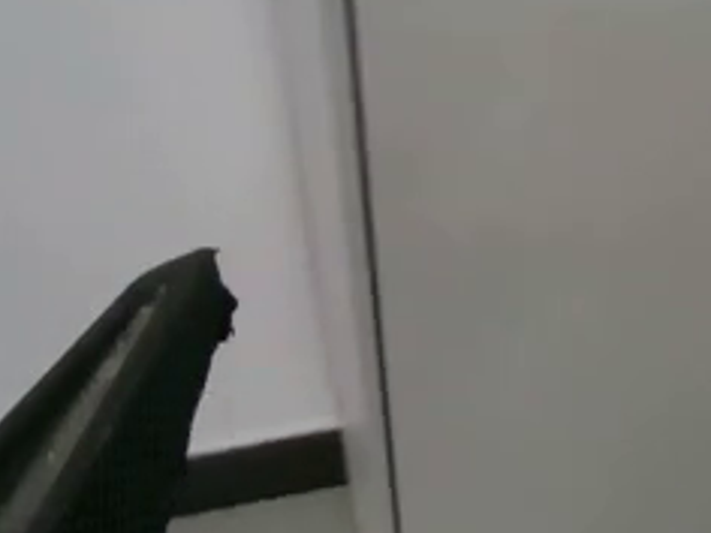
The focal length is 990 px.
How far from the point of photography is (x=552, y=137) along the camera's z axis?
34.2cm

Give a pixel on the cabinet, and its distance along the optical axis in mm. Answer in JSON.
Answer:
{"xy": [616, 215], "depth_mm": 370}

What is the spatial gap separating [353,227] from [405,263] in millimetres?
26

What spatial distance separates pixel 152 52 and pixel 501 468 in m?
0.285

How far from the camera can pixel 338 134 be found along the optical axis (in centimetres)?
32.4

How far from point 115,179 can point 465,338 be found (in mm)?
274

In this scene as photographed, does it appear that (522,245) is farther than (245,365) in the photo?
No

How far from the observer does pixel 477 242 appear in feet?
1.187

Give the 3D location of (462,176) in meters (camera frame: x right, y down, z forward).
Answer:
(0.037, -0.031, 0.343)

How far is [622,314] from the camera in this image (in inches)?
15.81

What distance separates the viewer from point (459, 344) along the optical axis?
390 mm

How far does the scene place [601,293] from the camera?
392 mm

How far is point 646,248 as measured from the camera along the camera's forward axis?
0.383 meters

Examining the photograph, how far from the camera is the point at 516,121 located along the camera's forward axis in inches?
13.22

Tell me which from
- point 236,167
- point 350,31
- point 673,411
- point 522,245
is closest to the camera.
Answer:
point 350,31

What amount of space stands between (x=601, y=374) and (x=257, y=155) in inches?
10.20

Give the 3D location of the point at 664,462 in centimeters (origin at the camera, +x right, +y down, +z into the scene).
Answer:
(15.3, 9.8, 47.1)
